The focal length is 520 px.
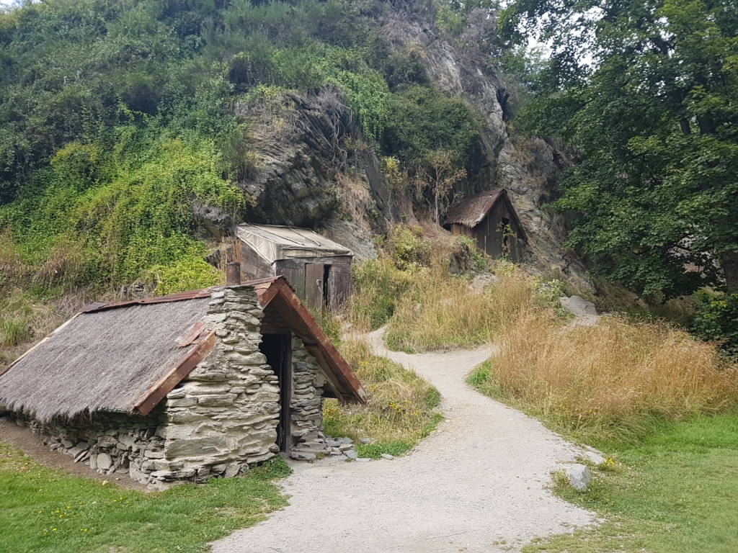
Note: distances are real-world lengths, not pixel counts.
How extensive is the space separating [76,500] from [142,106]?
16.9 metres

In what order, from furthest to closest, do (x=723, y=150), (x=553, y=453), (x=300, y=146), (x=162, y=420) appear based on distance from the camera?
1. (x=300, y=146)
2. (x=723, y=150)
3. (x=553, y=453)
4. (x=162, y=420)

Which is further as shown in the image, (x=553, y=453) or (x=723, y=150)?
(x=723, y=150)

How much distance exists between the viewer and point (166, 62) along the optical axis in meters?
21.0

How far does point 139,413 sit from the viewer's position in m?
6.18

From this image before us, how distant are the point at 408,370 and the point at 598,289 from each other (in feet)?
53.9

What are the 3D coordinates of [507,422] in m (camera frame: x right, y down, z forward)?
(2.50, 2.63, 9.38)

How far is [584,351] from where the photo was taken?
35.4 ft

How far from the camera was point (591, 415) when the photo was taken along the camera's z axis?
9.26 metres

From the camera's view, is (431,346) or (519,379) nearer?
(519,379)

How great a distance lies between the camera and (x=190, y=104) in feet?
63.7

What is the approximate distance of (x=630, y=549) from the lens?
4836 mm

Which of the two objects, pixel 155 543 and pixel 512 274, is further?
pixel 512 274

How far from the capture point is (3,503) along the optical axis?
18.5 feet

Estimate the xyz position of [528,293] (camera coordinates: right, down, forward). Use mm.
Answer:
(4691, 498, 15273)

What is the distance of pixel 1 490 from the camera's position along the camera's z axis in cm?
599

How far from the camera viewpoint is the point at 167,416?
655 centimetres

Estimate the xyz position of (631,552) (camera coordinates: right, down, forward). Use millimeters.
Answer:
(2401, 2526, 4750)

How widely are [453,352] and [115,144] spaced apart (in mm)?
13233

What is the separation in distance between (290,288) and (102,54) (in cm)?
1746

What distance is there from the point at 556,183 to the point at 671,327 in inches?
609

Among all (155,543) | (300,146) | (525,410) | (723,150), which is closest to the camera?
(155,543)

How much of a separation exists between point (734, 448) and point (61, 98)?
21.0m
